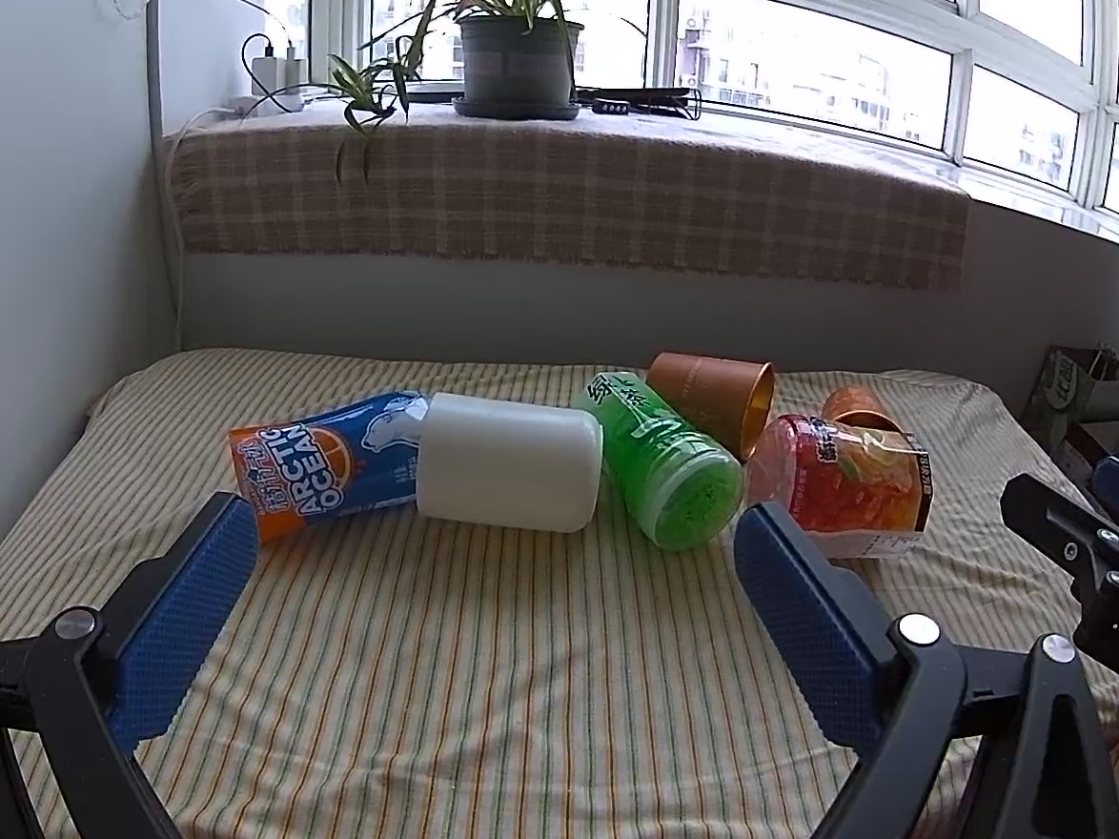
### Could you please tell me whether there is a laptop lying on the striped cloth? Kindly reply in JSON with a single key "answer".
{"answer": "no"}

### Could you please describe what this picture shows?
Two gripper fingers with blue pads reach over a striped cloth where several colourful containers lie on their sides, with a potted plant on a windowsill behind them.

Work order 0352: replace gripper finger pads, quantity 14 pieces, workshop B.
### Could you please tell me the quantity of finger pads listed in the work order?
14 pieces

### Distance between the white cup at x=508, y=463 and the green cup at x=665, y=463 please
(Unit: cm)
8.3

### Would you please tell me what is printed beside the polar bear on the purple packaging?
It's blue and orange; it reads "ARCTIC OCEAN".

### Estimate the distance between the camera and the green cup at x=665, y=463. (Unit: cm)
29.5

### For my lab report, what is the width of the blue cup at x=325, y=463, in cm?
5.8

